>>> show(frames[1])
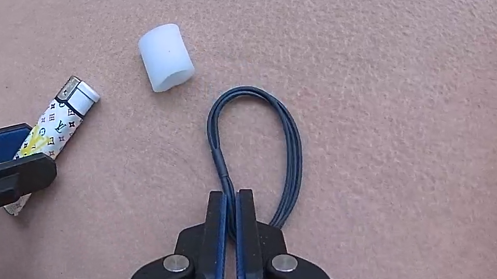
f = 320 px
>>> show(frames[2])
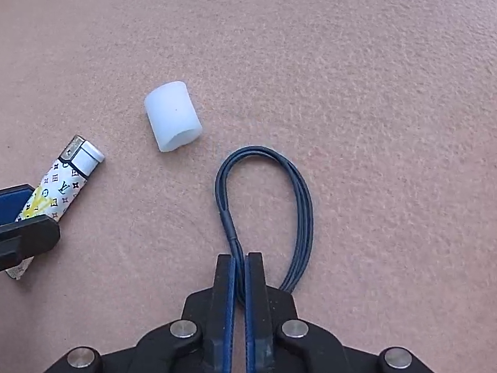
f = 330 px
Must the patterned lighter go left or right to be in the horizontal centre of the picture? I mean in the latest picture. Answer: Right
